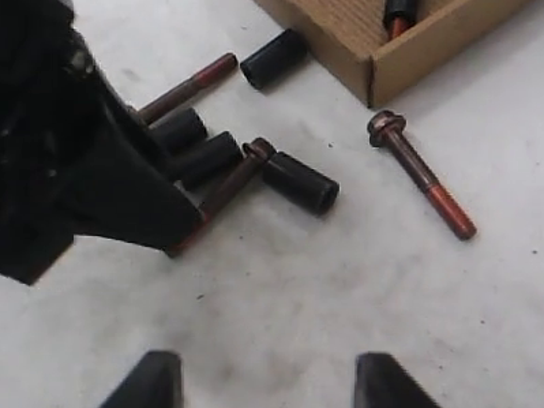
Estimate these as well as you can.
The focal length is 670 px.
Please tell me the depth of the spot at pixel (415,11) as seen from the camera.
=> 35.8 cm
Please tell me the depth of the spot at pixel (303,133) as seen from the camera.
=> 34.8 cm
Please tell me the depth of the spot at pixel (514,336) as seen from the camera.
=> 27.9 cm
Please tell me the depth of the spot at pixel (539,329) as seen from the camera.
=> 27.9 cm
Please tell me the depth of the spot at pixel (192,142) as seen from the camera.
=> 34.6 cm
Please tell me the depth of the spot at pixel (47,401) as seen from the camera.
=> 29.6 cm
